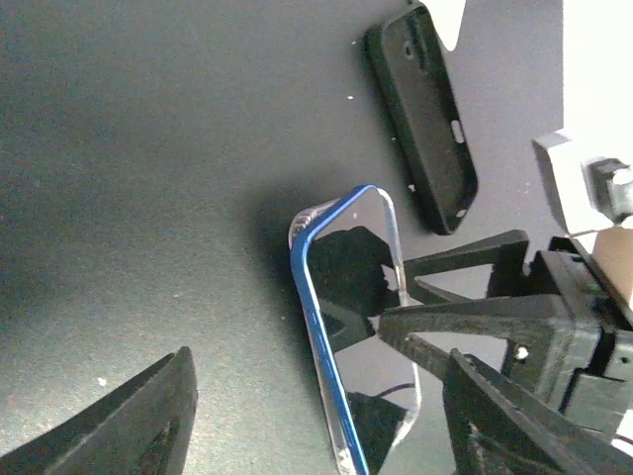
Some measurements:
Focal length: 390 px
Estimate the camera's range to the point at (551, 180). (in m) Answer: Approx. 0.167 metres
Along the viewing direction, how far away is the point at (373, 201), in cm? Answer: Approx. 20.3 centimetres
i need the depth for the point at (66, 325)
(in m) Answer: Approx. 0.114 metres
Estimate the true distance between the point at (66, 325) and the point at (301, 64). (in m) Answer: Approx. 0.147 metres
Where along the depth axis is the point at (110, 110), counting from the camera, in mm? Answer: Approx. 123 millimetres
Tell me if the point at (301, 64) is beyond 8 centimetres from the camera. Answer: Yes
